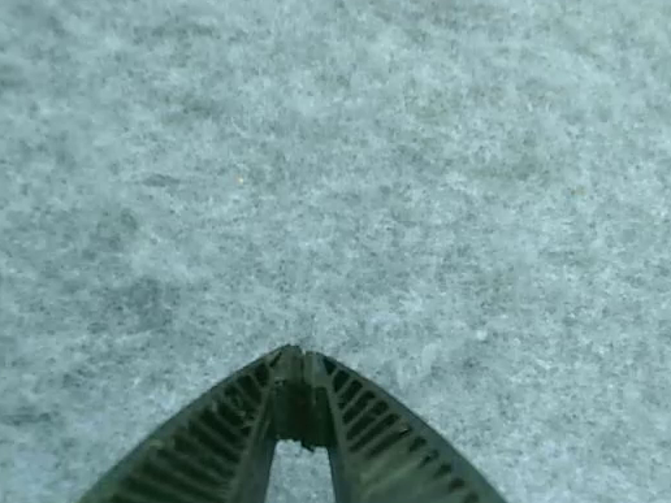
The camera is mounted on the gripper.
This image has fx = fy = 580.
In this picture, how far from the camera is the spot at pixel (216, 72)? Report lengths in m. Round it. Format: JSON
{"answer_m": 0.15}

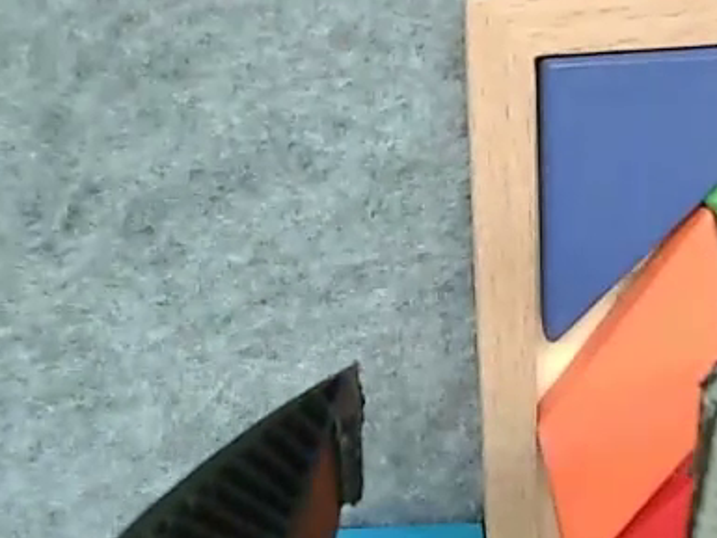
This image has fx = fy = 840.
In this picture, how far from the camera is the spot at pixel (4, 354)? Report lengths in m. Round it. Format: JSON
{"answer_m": 0.16}

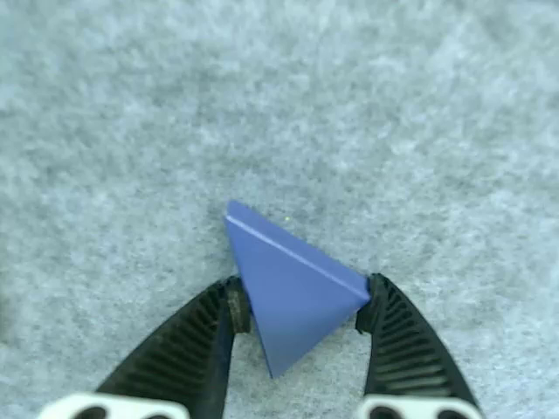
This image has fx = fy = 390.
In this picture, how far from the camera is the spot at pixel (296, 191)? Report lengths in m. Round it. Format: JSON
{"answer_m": 0.10}

